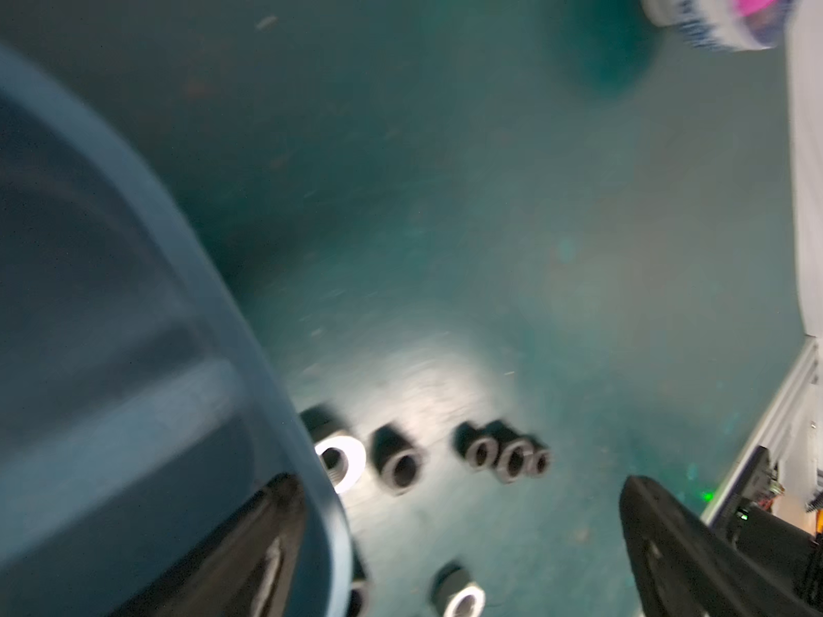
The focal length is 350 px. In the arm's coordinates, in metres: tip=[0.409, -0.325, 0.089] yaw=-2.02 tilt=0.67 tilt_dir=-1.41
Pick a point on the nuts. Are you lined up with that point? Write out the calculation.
Nuts: pixel (397, 466)
Where the gripper would land if lowered straight down: (375, 404)
Gap right in the picture ≈ 0.009 m
Gap up in the picture ≈ -0.029 m
Picture right, in the arm's axes = (cos(yaw), sin(yaw)) = (cos(-2.02), sin(-2.02)) = (-0.434, -0.901)
Picture up, in the arm's axes = (-sin(yaw), cos(yaw)) = (0.901, -0.434)
Move = gap right × picture right + gap up × picture up = 0.009 × (-0.434, -0.901) + (-0.029) × (0.901, -0.434) = (-0.030, 0.004) m
Goal = tip + move = (0.409, -0.325) + (-0.030, 0.004) = (0.379, -0.321) m
Length of the move = √((-0.030)² + 0.004²) = 0.030 m
Lined up (within 0.02 m)? 0.030 ≥ 0.02, so no
